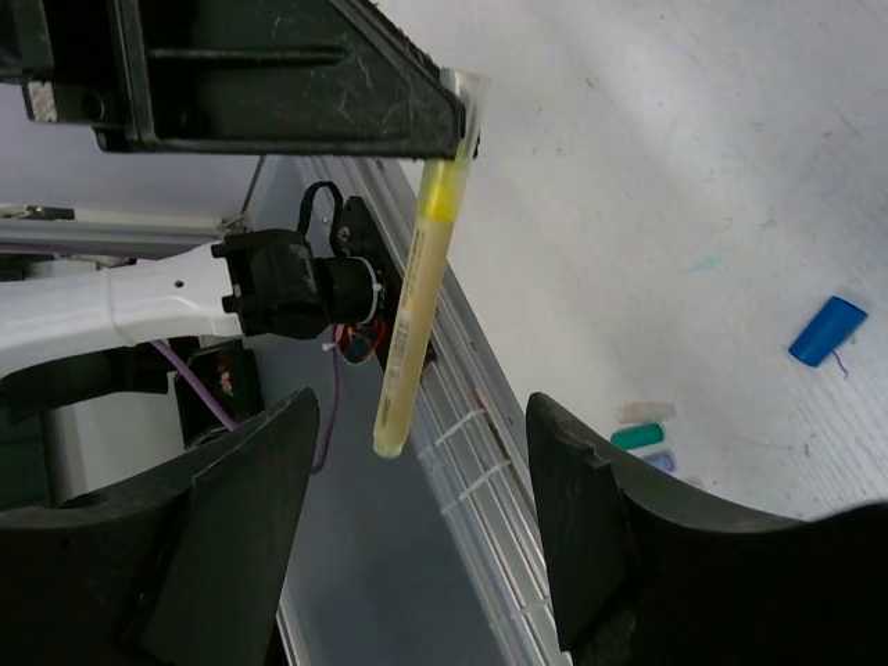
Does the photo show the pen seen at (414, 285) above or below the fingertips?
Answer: In the photo, the pen seen at (414, 285) is above the fingertips.
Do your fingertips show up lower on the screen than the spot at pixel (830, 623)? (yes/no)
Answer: No.
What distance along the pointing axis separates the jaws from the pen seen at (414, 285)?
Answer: 2.6cm or so.
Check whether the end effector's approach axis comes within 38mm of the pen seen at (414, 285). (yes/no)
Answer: yes
